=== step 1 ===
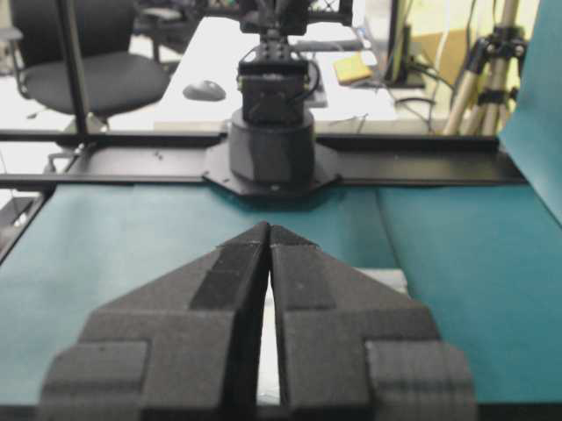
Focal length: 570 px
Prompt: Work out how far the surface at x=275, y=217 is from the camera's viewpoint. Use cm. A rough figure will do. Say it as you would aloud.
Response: Seventy centimetres

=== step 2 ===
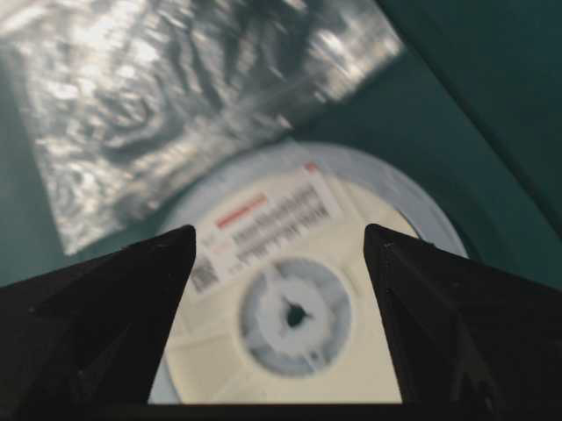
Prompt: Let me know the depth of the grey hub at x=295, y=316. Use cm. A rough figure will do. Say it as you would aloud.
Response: Twenty-seven centimetres

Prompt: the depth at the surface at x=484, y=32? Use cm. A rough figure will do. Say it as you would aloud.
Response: Twenty-eight centimetres

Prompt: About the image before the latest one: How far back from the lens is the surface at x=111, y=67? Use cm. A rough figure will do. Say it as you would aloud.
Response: Two hundred seventeen centimetres

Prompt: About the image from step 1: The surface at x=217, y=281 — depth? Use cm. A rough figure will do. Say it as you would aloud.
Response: Ten centimetres

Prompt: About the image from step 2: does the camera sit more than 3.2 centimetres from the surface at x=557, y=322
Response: Yes

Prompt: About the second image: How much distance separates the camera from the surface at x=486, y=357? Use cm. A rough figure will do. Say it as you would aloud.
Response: Eight centimetres

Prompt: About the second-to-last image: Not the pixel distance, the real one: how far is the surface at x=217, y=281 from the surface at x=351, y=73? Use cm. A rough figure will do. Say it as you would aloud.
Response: One hundred twenty-one centimetres

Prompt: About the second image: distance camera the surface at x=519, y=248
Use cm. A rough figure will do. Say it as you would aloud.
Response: Twenty-five centimetres

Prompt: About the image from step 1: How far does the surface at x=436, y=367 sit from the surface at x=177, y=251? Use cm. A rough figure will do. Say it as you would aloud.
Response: Fifty-eight centimetres

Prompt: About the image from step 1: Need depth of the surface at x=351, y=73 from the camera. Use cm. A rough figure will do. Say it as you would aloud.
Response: One hundred twenty-six centimetres

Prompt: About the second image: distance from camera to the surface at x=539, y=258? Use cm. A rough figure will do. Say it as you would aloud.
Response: Twenty-five centimetres

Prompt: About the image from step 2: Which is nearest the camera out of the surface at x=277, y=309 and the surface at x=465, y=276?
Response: The surface at x=465, y=276

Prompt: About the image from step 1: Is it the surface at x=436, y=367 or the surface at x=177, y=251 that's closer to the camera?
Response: The surface at x=436, y=367

